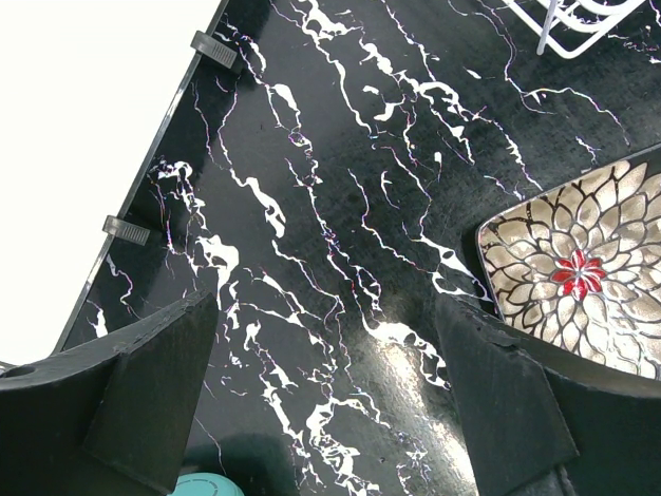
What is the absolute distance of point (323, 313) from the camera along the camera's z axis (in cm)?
29.0

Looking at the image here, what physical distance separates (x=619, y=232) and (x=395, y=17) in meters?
0.203

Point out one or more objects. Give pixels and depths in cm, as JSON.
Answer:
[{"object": "floral dish", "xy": [584, 271], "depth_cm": 23.9}, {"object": "white writing board", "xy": [78, 131], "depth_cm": 28.4}]

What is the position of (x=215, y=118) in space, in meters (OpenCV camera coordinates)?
(-0.090, -0.101, 0.321)

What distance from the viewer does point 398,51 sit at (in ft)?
0.939

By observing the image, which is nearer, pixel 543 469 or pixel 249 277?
pixel 543 469

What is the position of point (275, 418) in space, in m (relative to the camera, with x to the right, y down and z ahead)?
(-0.040, 0.123, 0.296)

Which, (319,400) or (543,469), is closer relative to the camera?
(543,469)

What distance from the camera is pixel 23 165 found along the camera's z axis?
27.8 cm

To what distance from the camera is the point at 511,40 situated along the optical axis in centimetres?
26.7

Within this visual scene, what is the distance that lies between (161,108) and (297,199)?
118mm

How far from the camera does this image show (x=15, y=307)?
29.2cm

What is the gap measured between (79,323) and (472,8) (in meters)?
0.388

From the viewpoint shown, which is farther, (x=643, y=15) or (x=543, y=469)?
(x=643, y=15)

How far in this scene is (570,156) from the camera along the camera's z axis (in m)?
0.254

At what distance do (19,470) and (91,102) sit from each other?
0.942 feet

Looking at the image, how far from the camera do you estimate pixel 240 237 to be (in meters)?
0.310

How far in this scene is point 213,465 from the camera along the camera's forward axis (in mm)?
307
